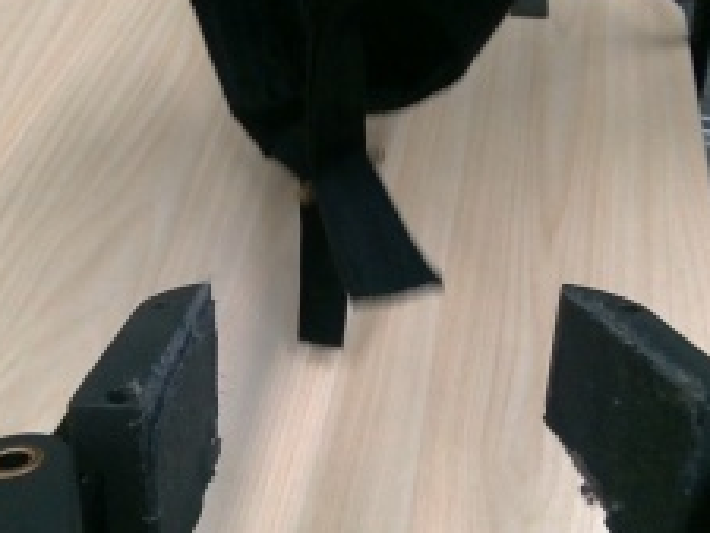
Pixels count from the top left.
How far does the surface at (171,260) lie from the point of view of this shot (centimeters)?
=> roughly 27.9 cm
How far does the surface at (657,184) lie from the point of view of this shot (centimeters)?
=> roughly 30.6 cm
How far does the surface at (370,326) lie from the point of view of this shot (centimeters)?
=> roughly 25.8 cm
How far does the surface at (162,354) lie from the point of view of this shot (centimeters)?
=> roughly 8.1 cm
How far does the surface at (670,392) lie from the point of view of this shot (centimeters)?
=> roughly 7.7 cm
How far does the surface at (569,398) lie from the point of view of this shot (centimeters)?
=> roughly 10.4 cm
